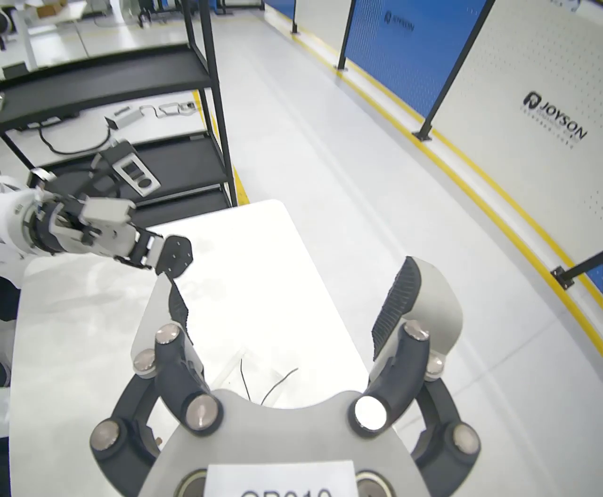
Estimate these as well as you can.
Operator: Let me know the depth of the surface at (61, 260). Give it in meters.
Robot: 0.444 m.
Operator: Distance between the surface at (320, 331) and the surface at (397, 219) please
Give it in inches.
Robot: 45.0 in.
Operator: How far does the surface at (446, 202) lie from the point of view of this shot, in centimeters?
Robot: 145.5 cm.
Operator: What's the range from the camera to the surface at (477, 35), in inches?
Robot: 47.1 in.
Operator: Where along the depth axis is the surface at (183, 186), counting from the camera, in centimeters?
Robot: 82.7 cm.
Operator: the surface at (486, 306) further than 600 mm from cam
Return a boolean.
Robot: True
